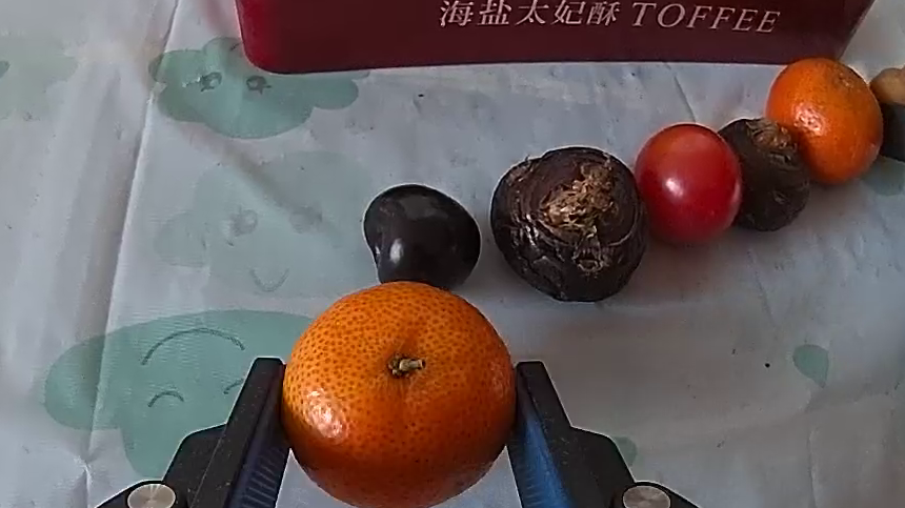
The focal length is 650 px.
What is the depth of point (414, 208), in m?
0.142
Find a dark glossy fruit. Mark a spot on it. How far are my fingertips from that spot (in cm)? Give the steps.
Where the fingertips would meet: at (394, 375), depth: about 13.1 cm
Dark glossy fruit: at (424, 238), depth: about 13.9 cm
Forward = object depth - fingertip depth = 13.9 - 13.1 = 0.8 cm
Right of the fingertips: about 0.6 cm
Down from the fingertips: about -2.8 cm
Distance = sqrt(forward^2 + right^2 + down^2) = sqrt(0.8^2 + 0.6^2 + (-2.8)^2) = 3.0 cm
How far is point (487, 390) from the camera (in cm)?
10.1
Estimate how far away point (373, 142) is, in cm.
17.9
